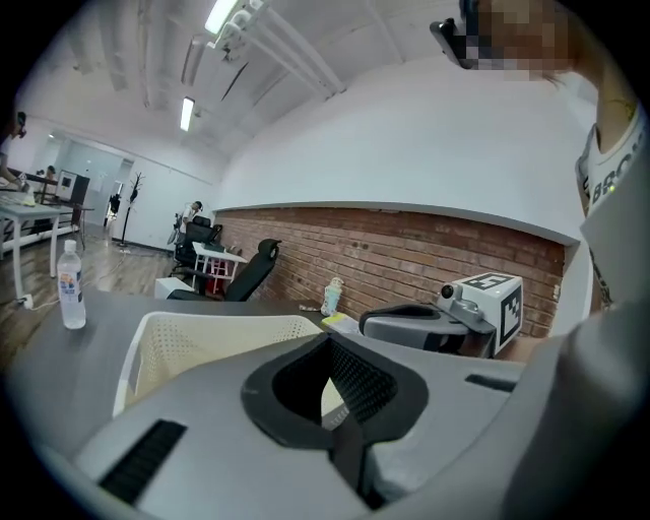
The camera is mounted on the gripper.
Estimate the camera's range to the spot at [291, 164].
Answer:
It's roughly 136.5 centimeters from the lens.
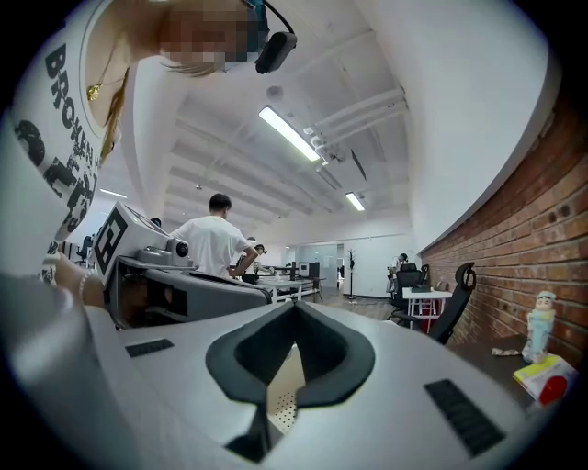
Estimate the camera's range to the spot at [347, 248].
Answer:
It's roughly 511.7 centimeters from the lens.
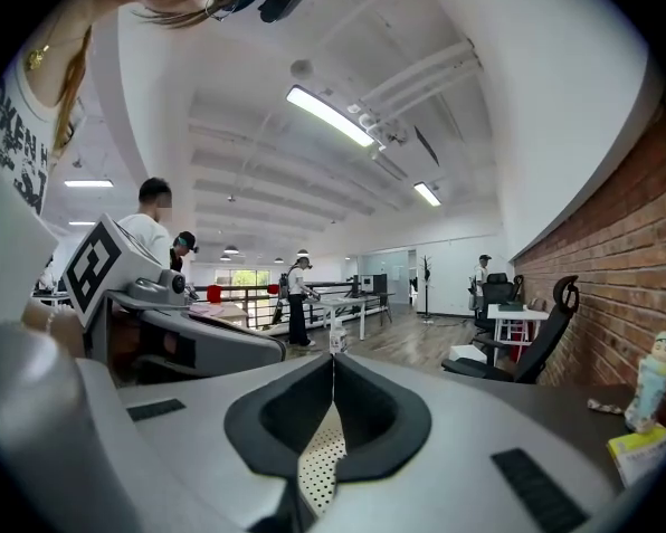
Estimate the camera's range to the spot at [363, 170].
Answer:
It's roughly 345.0 centimeters from the lens.
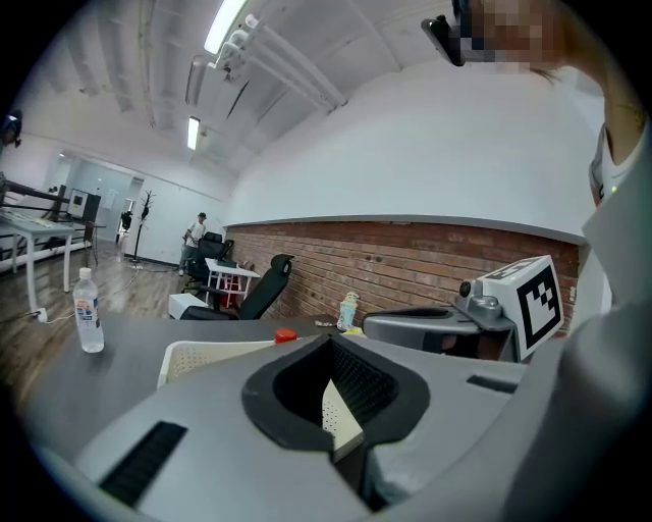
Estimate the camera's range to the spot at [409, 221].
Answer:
It's roughly 78.0 centimeters from the lens.
